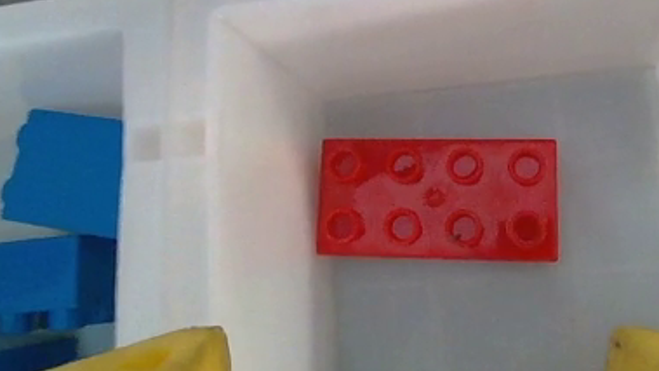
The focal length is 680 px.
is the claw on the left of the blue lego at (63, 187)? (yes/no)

no

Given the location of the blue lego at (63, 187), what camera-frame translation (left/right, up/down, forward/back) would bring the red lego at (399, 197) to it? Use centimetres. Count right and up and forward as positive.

-9.2, +0.2, +0.3

